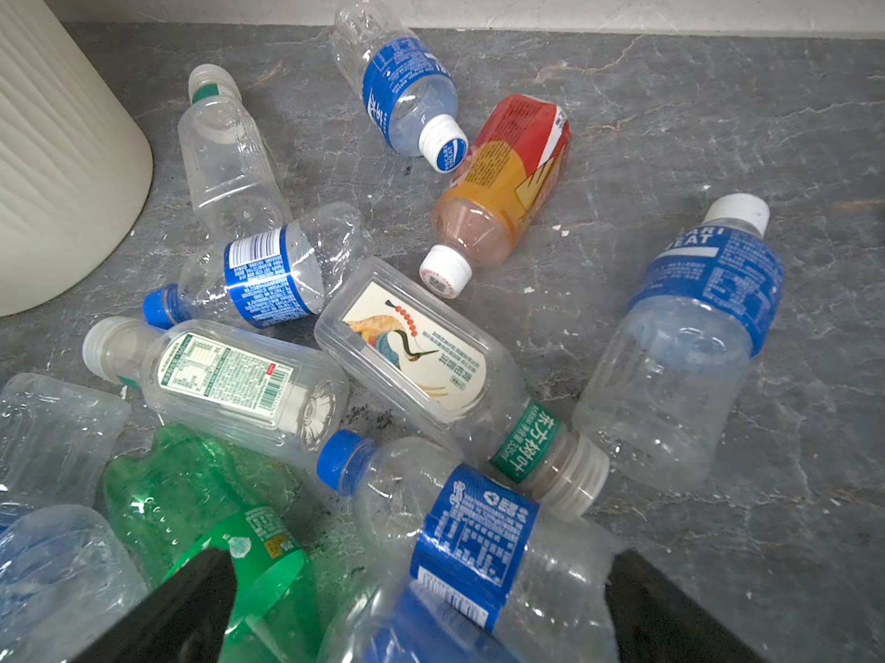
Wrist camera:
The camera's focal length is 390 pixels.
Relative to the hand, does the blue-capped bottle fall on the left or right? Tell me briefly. Going by the photo, right.
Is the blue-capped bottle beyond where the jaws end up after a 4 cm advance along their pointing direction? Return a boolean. True
